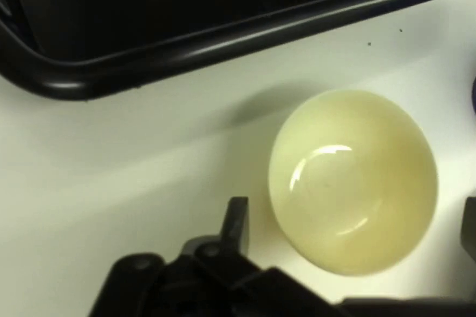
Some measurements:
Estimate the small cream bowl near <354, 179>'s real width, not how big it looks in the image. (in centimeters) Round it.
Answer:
Looks like 8 centimeters.
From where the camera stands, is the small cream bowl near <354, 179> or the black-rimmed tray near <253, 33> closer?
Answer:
The black-rimmed tray sits closer.
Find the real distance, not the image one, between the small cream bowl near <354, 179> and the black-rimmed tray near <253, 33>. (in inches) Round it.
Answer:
I get 4 inches.
